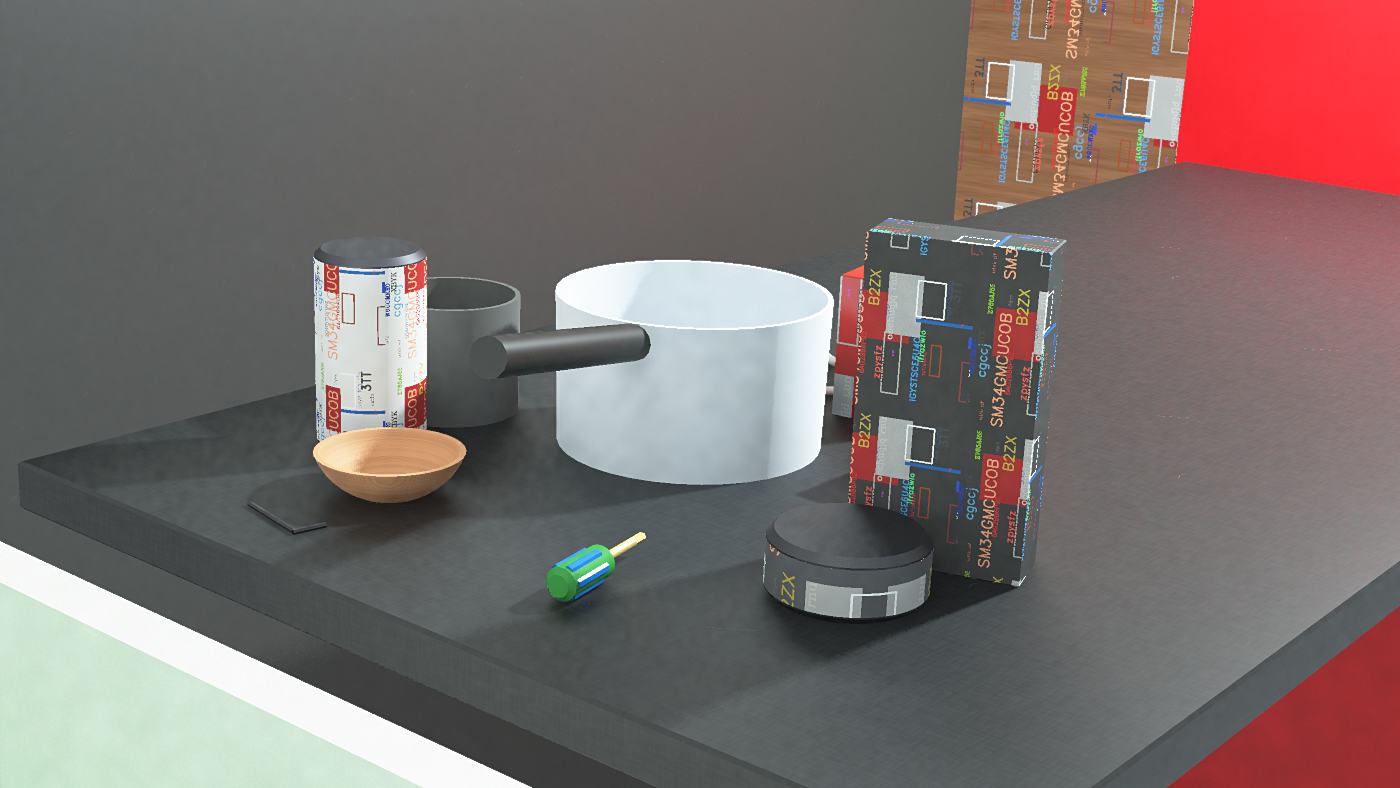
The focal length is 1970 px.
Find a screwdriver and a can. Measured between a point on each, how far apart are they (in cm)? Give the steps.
Screwdriver: at (586, 569), depth ≈ 98.3 cm
Can: at (848, 563), depth ≈ 95.8 cm
Offset across the image ≈ 12.9 cm
Depth offset = 98.3 - 95.8 = 2.5 cm
Distance = √(offset across the image² + depth offset²) = √(12.9² + 2.5²) = 13.1 cm
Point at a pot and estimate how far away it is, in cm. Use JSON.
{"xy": [680, 374], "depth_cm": 113.2}
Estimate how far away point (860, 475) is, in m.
1.040
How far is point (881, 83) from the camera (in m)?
2.324
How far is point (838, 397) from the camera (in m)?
1.288
